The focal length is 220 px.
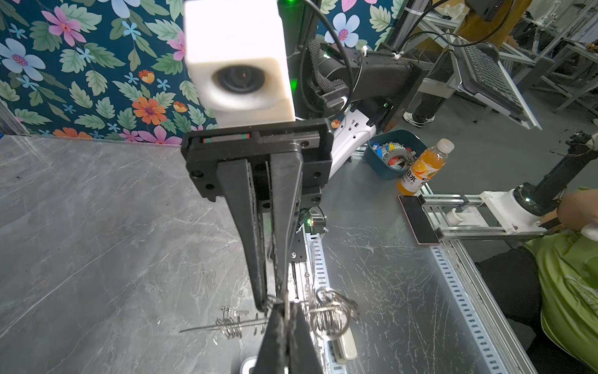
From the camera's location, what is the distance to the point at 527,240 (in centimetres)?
75.4

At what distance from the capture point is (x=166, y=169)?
0.60 m

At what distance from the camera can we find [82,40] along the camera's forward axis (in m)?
0.47

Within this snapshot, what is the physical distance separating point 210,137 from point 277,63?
0.268 feet

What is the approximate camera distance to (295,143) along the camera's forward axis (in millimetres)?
142

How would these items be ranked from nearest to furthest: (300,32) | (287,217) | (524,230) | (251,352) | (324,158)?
(287,217) < (324,158) < (300,32) < (251,352) < (524,230)

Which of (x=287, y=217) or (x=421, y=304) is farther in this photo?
(x=421, y=304)

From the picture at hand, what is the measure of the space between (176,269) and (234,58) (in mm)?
500

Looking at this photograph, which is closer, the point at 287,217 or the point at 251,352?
the point at 287,217

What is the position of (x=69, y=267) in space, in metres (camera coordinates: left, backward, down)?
(0.461, -0.409, 0.152)

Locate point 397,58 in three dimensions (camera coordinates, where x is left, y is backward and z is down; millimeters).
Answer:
(-145, -331, -179)

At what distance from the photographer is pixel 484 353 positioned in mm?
512

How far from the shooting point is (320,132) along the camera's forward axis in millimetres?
153

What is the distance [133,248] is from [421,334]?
0.67 metres

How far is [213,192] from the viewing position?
6.44 inches

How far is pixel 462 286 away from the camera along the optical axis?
0.60 m

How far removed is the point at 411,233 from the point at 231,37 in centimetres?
71.6

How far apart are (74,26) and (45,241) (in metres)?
0.44

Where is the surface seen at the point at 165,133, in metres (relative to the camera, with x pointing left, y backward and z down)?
(0.437, -0.687, -0.162)

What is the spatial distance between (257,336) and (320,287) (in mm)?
164

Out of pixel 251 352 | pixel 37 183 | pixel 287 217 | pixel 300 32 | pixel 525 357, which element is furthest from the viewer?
pixel 525 357

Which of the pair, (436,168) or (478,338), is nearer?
(478,338)

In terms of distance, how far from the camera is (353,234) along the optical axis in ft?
2.02
